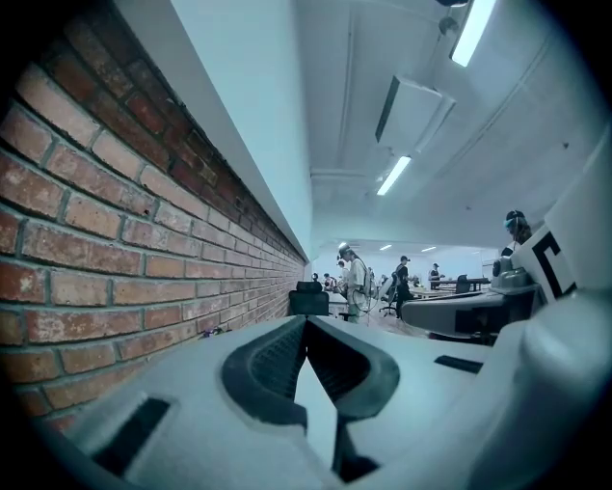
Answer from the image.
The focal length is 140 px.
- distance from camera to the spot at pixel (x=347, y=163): 2536 mm
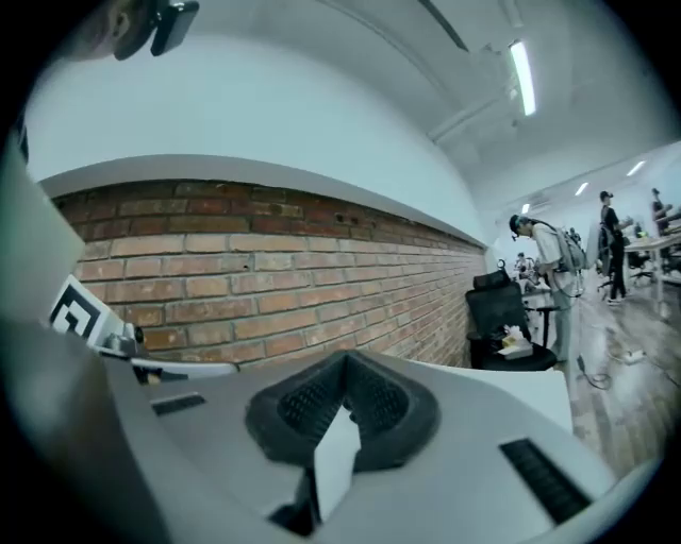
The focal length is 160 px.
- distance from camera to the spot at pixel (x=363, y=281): 626 mm
